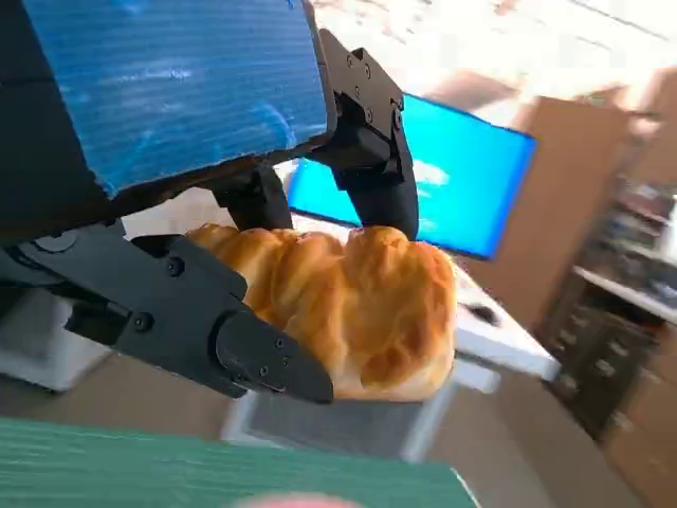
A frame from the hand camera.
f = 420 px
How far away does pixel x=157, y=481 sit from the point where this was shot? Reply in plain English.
I'd say 13.9 inches.

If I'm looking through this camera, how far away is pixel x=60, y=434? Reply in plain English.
Around 14.2 inches.

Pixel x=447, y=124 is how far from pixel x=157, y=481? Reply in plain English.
About 35.6 inches.

